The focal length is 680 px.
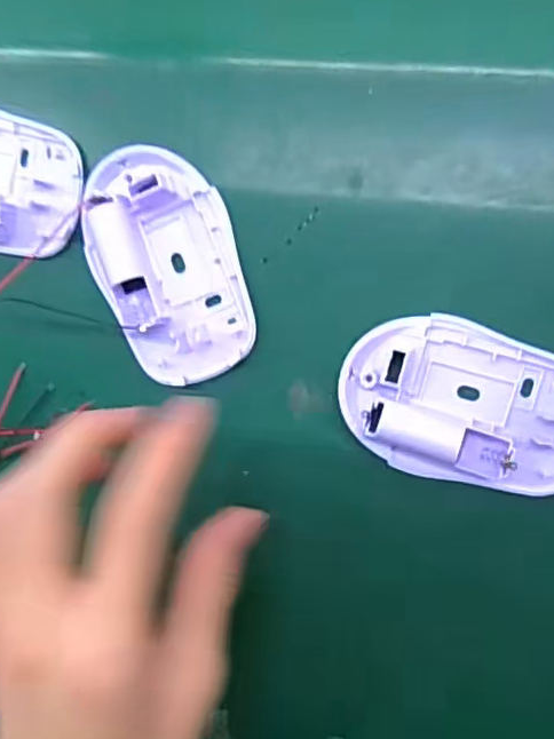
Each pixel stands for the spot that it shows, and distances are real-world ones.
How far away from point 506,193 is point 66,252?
0.603 ft

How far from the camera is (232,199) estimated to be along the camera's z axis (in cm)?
28.0

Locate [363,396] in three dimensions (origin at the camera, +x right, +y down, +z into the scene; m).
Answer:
(0.035, 0.011, 0.275)

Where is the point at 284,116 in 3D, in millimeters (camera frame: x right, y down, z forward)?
(3, -103, 280)

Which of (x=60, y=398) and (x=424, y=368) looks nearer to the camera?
(x=424, y=368)

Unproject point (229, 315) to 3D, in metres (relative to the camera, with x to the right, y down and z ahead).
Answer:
(-0.020, -0.023, 0.287)

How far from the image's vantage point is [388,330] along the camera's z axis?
0.273m

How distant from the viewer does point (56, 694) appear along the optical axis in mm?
204

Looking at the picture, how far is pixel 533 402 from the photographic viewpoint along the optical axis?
0.266m

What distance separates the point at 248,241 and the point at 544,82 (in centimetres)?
12.7

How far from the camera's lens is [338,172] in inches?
10.82

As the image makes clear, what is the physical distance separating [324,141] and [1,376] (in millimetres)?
175

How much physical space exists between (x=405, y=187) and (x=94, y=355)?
0.488 feet

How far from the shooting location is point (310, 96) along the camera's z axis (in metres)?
0.279

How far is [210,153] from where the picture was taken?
0.925ft

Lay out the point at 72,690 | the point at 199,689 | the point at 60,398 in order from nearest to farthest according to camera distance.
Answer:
the point at 72,690
the point at 199,689
the point at 60,398

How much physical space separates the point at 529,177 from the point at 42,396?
0.222 meters

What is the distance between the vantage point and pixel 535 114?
26.0 centimetres

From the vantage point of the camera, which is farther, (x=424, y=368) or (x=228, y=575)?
(x=424, y=368)

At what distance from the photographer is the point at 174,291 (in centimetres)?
29.0

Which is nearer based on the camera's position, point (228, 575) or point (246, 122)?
point (228, 575)

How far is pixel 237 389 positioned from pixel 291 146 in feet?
0.334

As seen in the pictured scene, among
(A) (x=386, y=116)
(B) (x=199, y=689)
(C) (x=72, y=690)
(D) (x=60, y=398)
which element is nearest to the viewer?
(C) (x=72, y=690)
